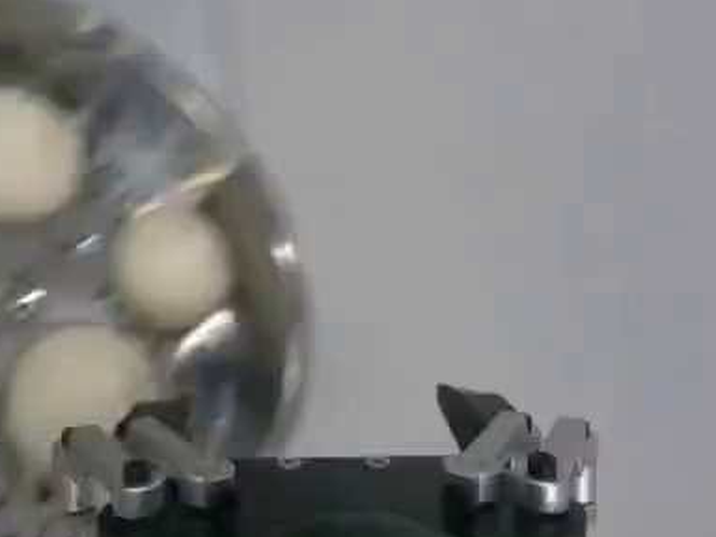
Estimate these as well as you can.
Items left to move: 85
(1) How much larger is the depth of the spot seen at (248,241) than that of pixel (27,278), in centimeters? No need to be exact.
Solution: 6 cm, approximately.
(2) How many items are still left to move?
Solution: There are 85 items left to move.
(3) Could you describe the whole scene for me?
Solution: A shiny, round metal container on the left holds several pale, round objects, and the image is rather blurry. The rest of the view is mostly a plain light grey surface. A black gripper with two silver-grey fingers reaches in from the bottom edge.
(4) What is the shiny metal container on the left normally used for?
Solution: A container like that is normally used for holding or preparing food.
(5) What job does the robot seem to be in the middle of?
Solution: Possibly moving round pale items
